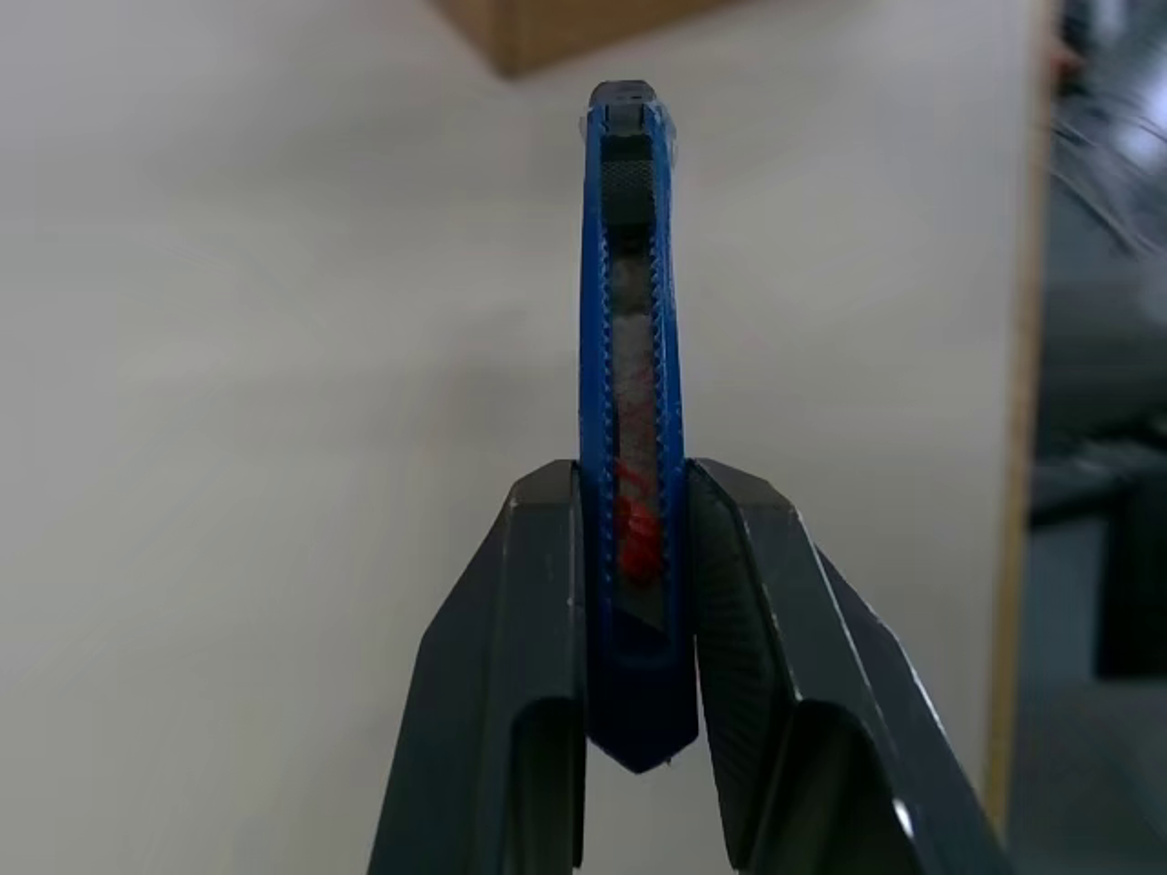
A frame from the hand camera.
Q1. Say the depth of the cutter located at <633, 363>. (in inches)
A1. It's about 3.9 inches away.

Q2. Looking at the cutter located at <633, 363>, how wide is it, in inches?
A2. I'd put it at 0.5 inches.

